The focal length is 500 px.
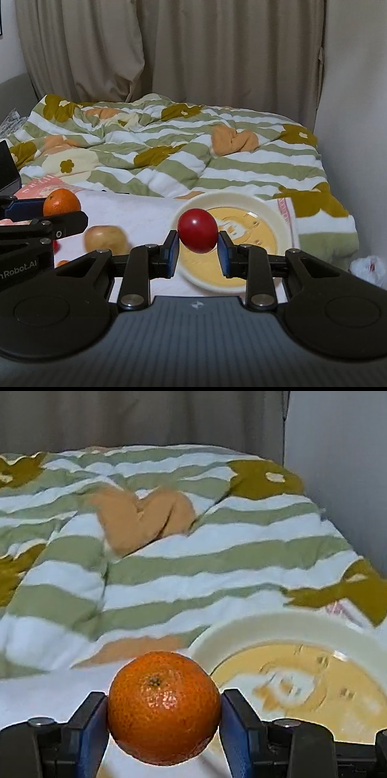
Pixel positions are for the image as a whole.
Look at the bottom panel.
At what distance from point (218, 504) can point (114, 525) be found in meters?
0.26

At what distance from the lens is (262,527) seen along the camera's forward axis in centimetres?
98.7

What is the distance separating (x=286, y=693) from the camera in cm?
40.9

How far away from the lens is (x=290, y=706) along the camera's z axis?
0.40m

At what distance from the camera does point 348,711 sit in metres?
0.39

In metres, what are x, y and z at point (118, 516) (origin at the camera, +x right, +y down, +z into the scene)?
(-0.144, -0.130, 0.944)

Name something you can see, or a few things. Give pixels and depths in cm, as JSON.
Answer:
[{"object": "mandarin", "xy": [163, 708], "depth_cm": 13.4}, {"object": "white cloth", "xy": [7, 703], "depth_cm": 38.6}, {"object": "cream plate", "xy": [359, 643], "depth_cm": 43.6}]

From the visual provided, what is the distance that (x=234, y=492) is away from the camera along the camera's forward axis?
1.12 metres

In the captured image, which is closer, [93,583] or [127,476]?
[93,583]

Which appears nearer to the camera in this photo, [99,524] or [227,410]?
[99,524]

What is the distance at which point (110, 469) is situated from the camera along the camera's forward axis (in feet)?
3.95

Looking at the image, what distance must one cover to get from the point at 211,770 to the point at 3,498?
907 millimetres

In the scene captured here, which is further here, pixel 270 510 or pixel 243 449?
pixel 243 449

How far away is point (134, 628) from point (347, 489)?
0.73 metres

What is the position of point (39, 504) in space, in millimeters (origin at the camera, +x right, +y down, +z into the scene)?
(-332, -174, 1035)

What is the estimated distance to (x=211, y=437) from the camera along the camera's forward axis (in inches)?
61.67

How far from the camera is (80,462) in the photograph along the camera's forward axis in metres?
1.21

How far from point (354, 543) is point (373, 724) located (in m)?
0.90
